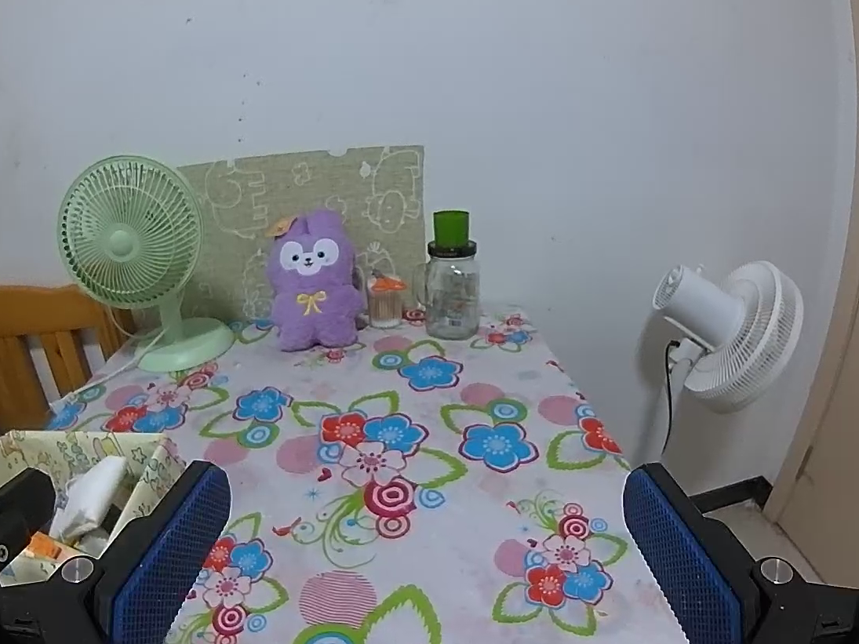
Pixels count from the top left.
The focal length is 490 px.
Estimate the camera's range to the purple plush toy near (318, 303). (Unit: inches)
Roughly 27.1 inches from the viewpoint.
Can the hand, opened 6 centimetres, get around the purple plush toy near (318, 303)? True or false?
False.
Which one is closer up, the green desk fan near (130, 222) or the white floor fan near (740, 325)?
Looks like the green desk fan.
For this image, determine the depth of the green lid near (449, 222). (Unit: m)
I'd estimate 0.666 metres.
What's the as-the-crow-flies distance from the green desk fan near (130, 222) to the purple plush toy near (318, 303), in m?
Best guess: 0.293 metres.
